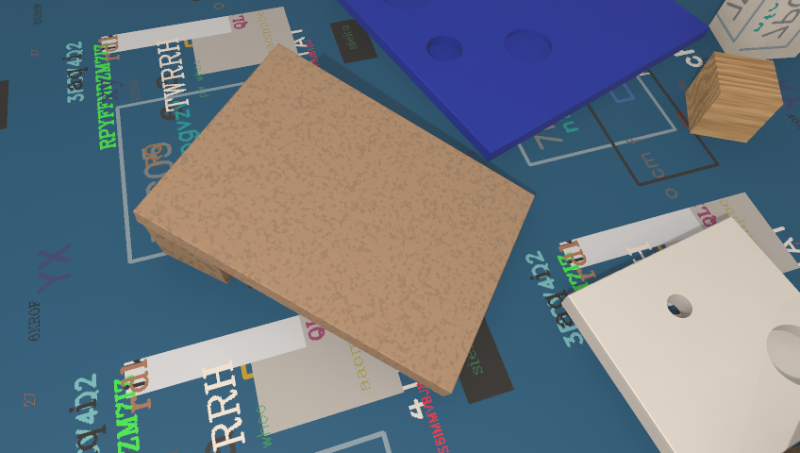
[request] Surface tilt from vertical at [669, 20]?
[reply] roughly 90°
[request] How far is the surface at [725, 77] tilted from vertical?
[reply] roughly 90°
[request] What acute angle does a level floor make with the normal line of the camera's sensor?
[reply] roughly 60°
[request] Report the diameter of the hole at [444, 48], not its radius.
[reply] roughly 2.3 centimeters
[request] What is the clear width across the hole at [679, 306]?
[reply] roughly 1.2 centimeters
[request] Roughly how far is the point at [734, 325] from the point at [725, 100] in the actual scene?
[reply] roughly 12.3 centimeters
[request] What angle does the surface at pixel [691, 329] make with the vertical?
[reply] roughly 90°
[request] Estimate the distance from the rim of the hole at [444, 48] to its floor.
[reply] roughly 0.7 centimeters
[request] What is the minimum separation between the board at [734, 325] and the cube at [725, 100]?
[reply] roughly 6.1 centimeters
